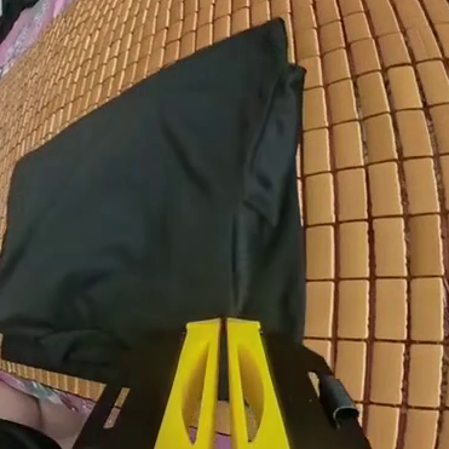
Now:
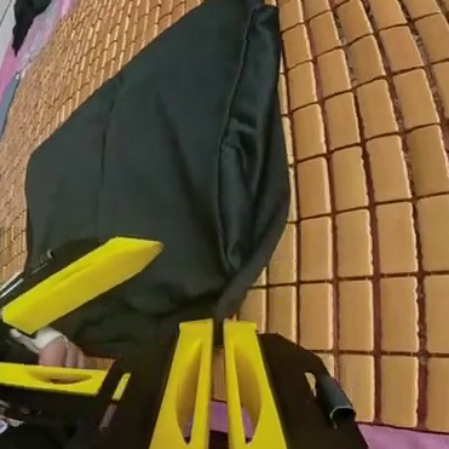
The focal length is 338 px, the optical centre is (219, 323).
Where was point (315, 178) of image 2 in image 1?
[322, 244]
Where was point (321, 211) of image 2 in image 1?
[325, 276]
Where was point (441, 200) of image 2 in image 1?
[432, 281]
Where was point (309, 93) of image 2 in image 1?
[322, 161]
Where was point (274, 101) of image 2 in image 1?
[293, 164]
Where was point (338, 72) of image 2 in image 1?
[352, 145]
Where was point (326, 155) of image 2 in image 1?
[334, 224]
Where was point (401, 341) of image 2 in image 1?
[386, 397]
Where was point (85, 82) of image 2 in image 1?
[79, 95]
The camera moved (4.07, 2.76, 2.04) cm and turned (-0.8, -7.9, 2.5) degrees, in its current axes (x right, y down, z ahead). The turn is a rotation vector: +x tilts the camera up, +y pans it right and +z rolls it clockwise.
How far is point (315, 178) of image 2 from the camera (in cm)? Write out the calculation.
In image 1: (322, 244)
Lens distortion: too large to triangulate
Depth by eye ≈ 19.3 cm
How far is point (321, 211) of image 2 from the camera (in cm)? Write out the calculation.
In image 1: (325, 276)
Lens distortion: too large to triangulate
Depth by eye ≈ 19.1 cm
